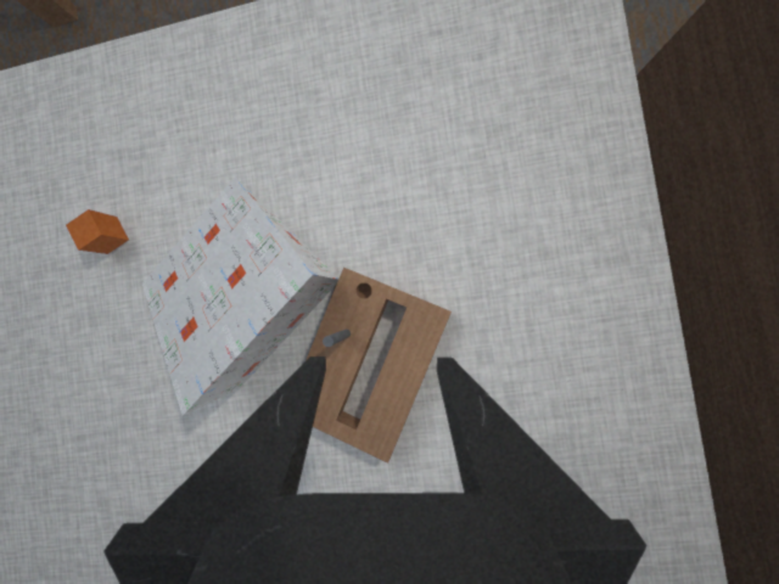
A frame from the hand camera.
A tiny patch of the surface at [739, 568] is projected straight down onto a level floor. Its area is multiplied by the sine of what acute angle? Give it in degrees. 0 deg
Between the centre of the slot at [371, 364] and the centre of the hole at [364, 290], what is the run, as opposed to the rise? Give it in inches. 2.7 in
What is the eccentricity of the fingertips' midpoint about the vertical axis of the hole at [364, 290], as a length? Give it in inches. 2.1 in
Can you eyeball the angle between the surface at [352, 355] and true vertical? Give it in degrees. 90 deg
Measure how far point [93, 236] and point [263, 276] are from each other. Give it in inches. 8.2 in
